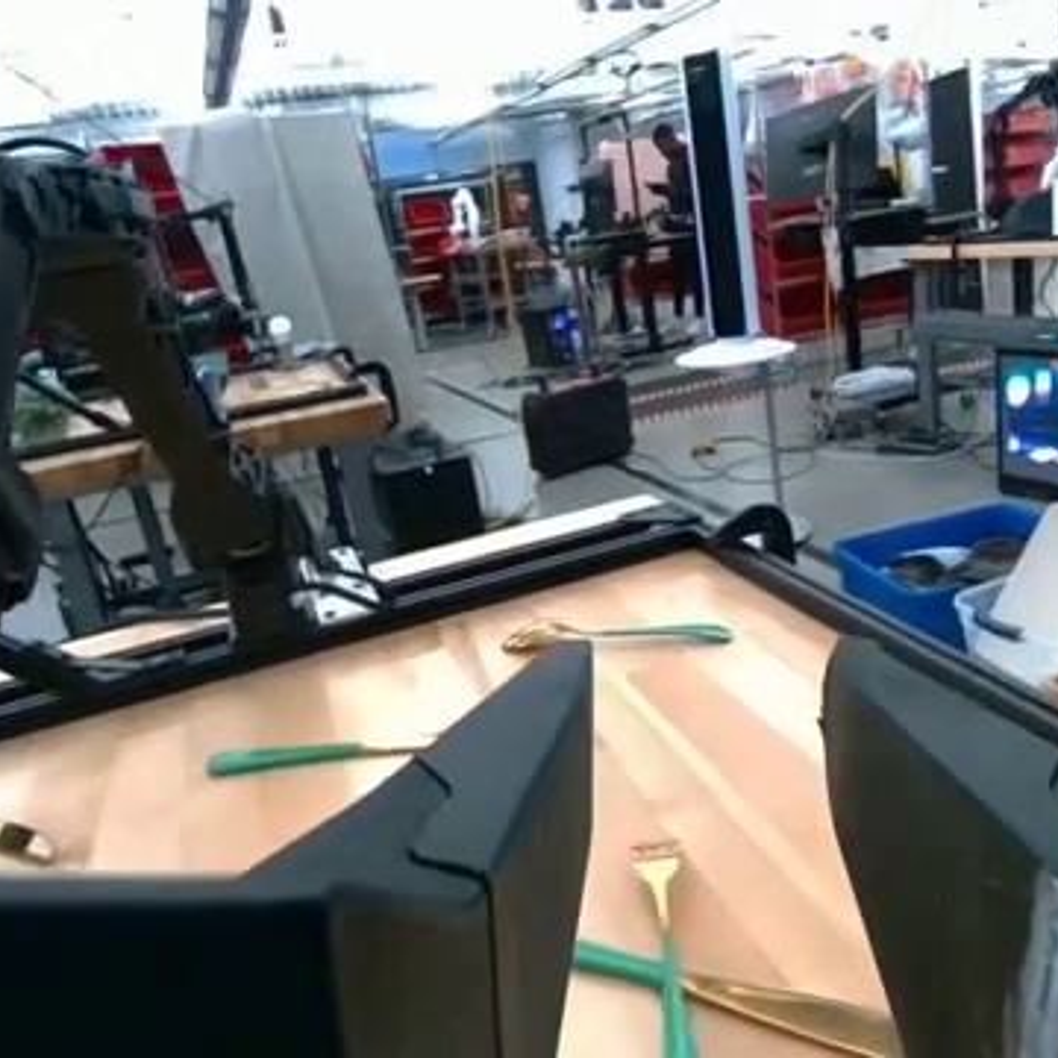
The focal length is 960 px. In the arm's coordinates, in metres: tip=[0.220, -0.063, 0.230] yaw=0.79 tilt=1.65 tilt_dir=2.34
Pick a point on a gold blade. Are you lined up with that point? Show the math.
Gold blade: pixel (792, 1012)
Spot straight below the gripper: below the picture
Gap right in the picture ≈ 0.017 m
Gap up in the picture ≈ 0.194 m
Picture right, in the arm's axes = (cos(yaw), sin(yaw)) = (cos(0.79), sin(0.79)) = (0.704, 0.710)
Picture up, in the arm's axes = (-sin(yaw), cos(yaw)) = (-0.710, 0.704)
Move = gap right * picture right + gap up * picture up = 0.017 * (0.704, 0.710) + 0.194 * (-0.710, 0.704) = (-0.126, 0.149) m
Target = tip + move = (0.220, -0.063) + (-0.126, 0.149) = (0.094, 0.086) m
Distance to move = sqrt((-0.126)^2 + 0.149^2) = 0.195 m
Lined up (within 0.02 m)? 0.195 >= 0.02, so no
